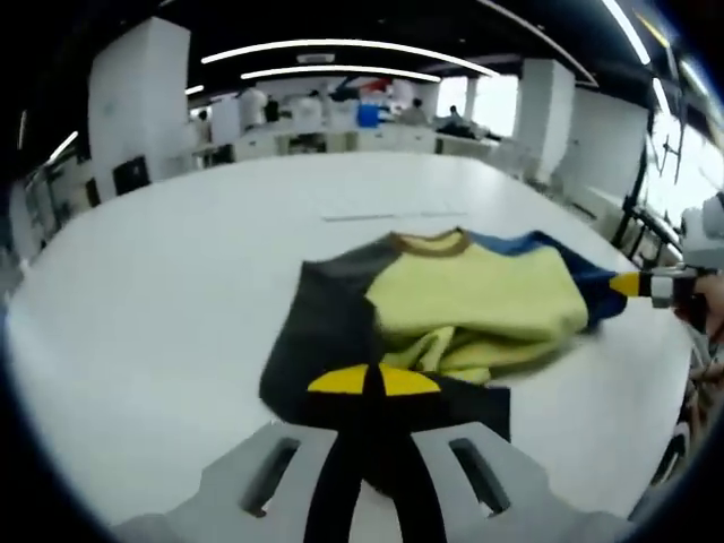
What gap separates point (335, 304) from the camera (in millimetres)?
228

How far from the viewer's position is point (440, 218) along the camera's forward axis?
0.435 meters

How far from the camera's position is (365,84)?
4.587m

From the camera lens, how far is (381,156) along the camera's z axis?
0.891 m

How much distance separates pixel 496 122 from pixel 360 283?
17.500 ft

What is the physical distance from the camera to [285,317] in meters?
0.229

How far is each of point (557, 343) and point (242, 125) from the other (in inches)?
103.29

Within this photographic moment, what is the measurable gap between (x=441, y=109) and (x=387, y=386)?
6676 millimetres

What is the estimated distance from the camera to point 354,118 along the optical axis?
1.997 meters

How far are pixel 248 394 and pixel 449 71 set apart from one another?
21.610 feet

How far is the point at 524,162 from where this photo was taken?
2.059 metres

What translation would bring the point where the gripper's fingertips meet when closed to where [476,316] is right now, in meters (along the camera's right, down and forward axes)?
(0.086, -0.012, 0.049)

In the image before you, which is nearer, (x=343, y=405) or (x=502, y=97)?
(x=343, y=405)

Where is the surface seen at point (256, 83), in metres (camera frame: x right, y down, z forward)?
(-2.651, -4.240, 3.844)

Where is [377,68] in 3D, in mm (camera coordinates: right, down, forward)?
(151, -4848, 4385)

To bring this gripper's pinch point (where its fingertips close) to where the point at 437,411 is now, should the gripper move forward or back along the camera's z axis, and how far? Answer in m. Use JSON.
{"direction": "back", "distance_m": 0.055}

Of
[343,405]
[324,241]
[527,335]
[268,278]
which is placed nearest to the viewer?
[343,405]

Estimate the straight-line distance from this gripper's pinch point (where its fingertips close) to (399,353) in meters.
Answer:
0.059

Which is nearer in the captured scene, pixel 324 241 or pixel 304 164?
pixel 324 241

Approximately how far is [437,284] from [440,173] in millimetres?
581

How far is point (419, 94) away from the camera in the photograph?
499.5 centimetres

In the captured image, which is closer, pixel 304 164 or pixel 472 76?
pixel 304 164

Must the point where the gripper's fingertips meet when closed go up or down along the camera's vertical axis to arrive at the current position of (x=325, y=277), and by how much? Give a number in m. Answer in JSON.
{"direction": "up", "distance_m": 0.039}

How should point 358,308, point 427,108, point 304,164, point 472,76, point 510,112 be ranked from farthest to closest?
1. point 427,108
2. point 472,76
3. point 510,112
4. point 304,164
5. point 358,308

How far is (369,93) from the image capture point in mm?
4707

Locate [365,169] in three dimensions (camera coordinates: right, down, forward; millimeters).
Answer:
(-16, -307, 710)

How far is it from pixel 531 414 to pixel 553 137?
428.5 cm
